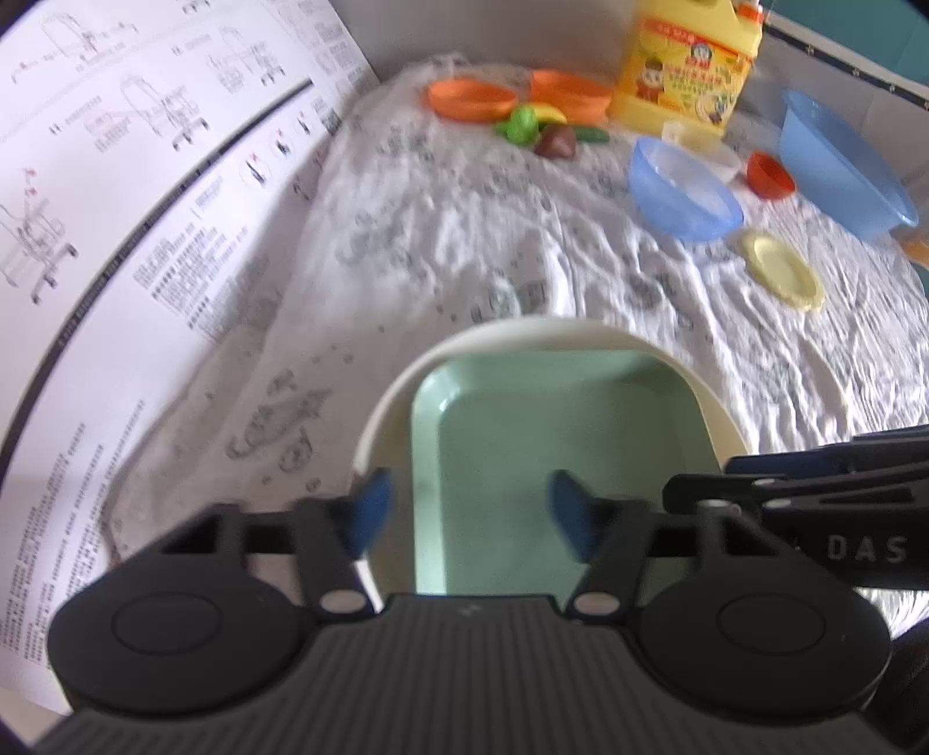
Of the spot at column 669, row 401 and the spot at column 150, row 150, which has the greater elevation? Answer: The spot at column 150, row 150
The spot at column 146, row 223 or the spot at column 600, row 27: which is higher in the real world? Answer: The spot at column 600, row 27
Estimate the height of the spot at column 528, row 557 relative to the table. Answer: 15 millimeters
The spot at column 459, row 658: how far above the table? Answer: 129 millimeters
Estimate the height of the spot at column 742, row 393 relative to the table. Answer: 0 millimeters
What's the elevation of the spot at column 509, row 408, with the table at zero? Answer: 17 millimeters
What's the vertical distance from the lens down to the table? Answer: 191 millimeters
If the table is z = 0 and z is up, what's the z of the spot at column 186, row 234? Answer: 26 millimeters
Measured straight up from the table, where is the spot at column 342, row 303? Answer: 0 millimeters
